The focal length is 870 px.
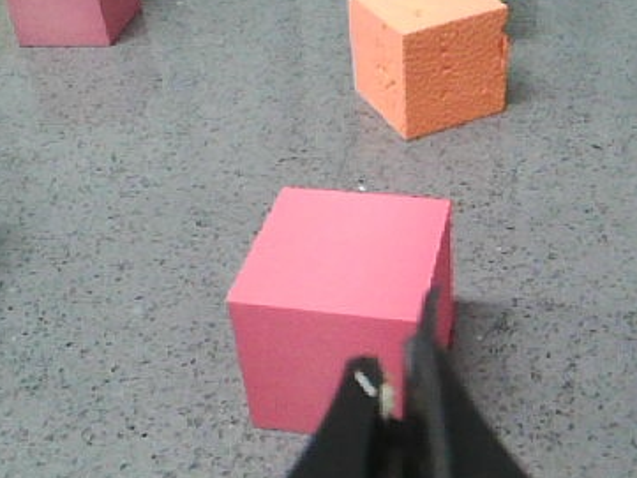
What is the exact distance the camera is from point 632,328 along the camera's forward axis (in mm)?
325

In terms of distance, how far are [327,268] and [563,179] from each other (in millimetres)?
171

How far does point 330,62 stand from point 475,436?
1.451ft

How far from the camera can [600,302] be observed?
0.337 m

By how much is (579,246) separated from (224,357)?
0.506 ft

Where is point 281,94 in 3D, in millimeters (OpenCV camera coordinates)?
(-21, -82, 490)

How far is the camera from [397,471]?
0.100 meters

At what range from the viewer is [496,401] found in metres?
0.306

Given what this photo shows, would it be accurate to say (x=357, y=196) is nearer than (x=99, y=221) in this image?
Yes

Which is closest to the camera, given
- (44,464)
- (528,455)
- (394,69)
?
(528,455)

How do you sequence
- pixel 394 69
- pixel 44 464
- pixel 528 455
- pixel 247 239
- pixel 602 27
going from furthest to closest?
pixel 602 27
pixel 394 69
pixel 247 239
pixel 44 464
pixel 528 455

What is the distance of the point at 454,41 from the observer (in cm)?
41.6

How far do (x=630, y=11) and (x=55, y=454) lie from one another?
0.422 m

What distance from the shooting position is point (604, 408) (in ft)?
0.978

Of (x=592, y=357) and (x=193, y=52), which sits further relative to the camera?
(x=193, y=52)

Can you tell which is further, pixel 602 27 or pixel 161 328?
pixel 602 27

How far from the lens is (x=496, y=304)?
343 mm

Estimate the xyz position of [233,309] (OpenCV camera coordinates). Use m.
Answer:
(-0.026, 0.022, 0.274)

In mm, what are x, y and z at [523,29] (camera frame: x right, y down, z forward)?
(127, -130, 526)

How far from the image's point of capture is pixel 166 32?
1.863ft

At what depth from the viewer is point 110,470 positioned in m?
0.303

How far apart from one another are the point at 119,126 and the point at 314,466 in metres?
0.415
